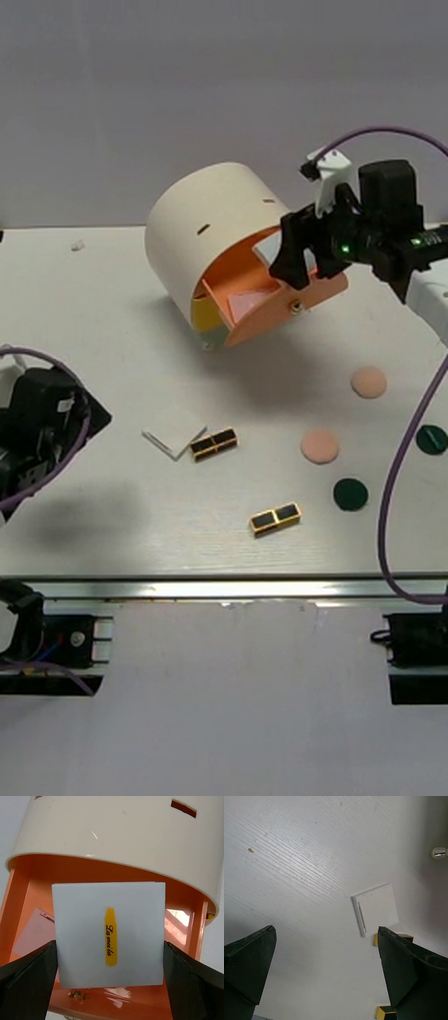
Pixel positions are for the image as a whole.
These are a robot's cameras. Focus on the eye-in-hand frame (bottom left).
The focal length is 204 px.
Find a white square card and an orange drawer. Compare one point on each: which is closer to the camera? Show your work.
White square card: at (110, 905), depth ≈ 13.4 cm
Orange drawer: at (16, 915), depth ≈ 21.3 cm
Depths: 13.4 < 21.3
Closer to the camera: white square card
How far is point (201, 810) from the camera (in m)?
0.157
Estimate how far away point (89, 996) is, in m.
0.177
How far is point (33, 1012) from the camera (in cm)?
10.2
